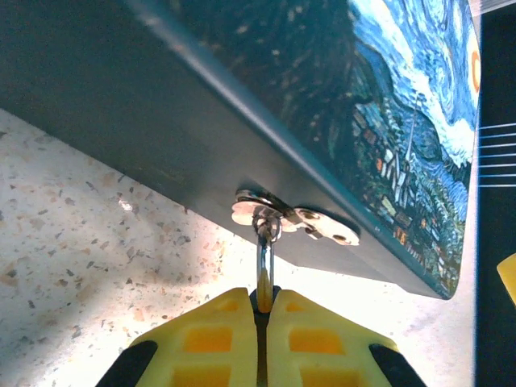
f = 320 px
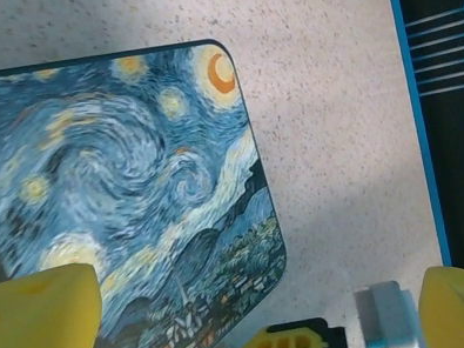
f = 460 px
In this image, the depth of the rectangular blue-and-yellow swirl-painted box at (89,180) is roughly 6 inches.
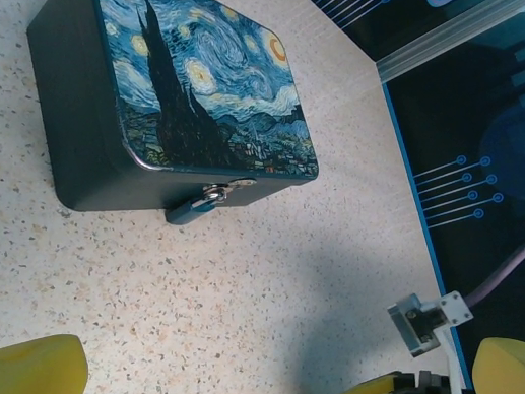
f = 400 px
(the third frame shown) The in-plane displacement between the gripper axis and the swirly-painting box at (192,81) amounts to 2 inches to the left and 1 inch up.
